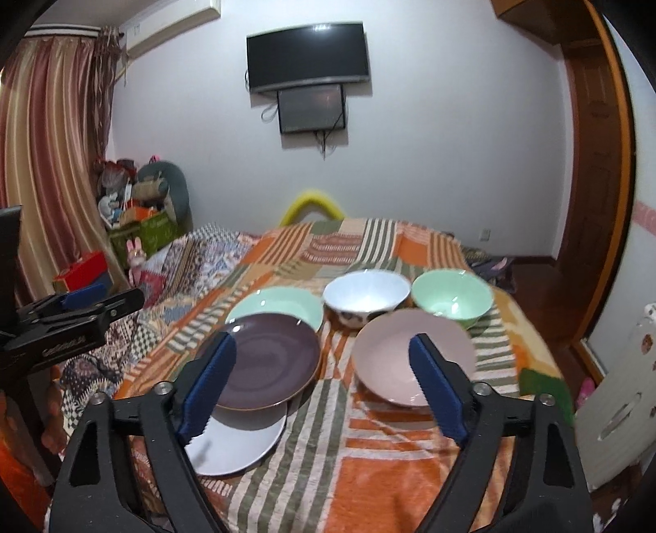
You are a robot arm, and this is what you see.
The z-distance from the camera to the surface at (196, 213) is 1702 millimeters.
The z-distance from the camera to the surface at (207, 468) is 210 millimeters.
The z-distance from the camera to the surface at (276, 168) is 1526 millimeters.
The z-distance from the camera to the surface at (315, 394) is 297 millimeters.
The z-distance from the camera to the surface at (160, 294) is 868 millimeters.
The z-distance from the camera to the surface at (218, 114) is 1356 millimeters.
